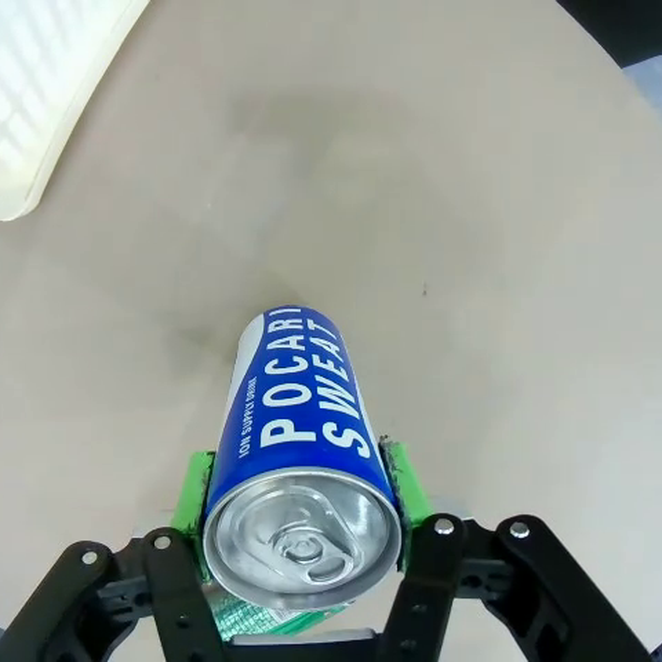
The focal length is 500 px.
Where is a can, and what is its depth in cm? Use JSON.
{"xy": [301, 537], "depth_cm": 11.2}
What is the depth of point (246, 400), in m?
0.146
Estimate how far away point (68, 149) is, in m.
0.211
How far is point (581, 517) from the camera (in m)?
0.332
